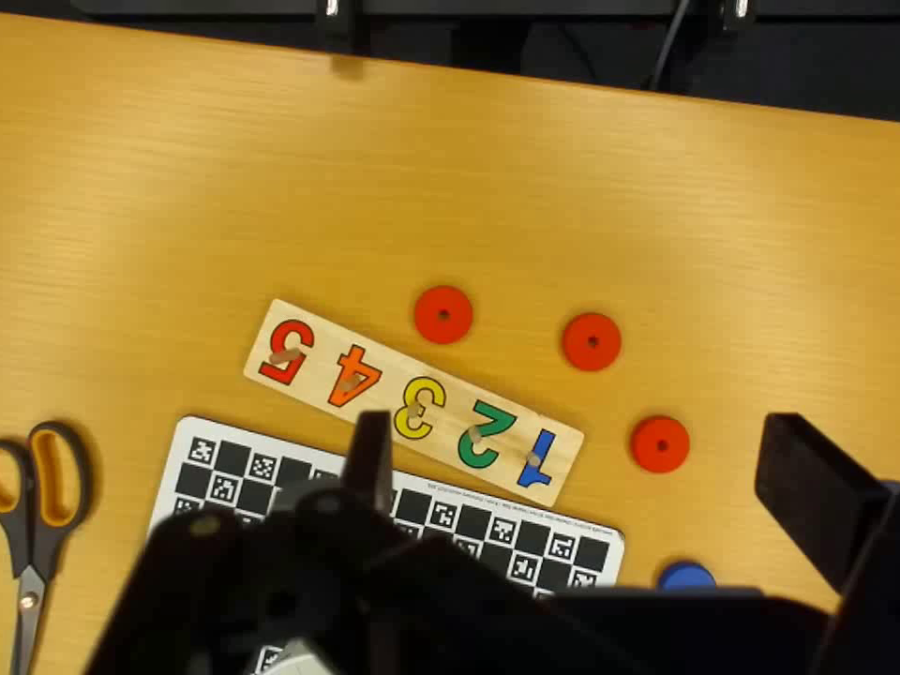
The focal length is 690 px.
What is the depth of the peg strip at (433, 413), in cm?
44.2
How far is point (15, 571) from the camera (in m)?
0.441
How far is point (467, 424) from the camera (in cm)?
43.9
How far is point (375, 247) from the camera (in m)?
0.440
